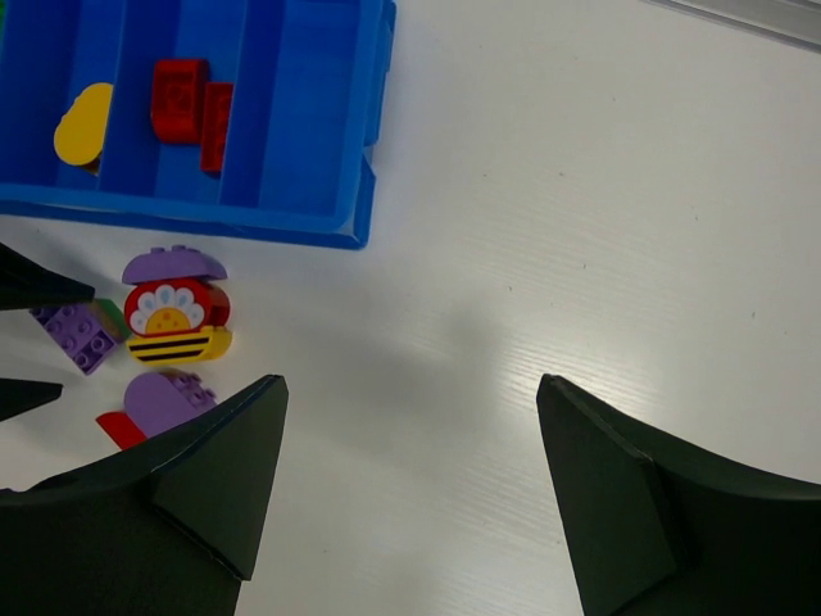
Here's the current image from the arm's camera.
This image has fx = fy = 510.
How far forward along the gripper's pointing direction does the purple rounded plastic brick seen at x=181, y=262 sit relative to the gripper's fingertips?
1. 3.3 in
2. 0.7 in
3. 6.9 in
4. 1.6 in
3.

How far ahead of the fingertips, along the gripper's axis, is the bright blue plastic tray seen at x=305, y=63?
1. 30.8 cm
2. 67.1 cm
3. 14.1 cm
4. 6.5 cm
1.

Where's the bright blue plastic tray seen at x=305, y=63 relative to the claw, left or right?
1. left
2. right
1.

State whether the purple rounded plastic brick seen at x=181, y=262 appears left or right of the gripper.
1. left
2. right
1.

